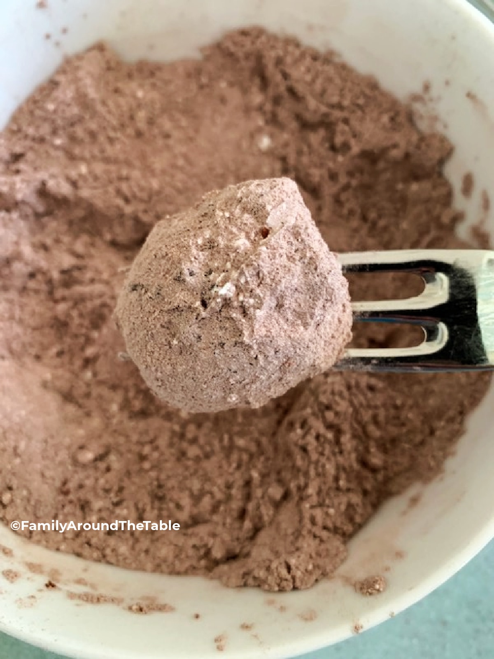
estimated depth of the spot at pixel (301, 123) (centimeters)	16.3
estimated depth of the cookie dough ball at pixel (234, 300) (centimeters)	12.2
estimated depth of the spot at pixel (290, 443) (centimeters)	14.9
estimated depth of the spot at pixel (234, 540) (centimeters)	14.7
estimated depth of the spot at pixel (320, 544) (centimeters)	14.2
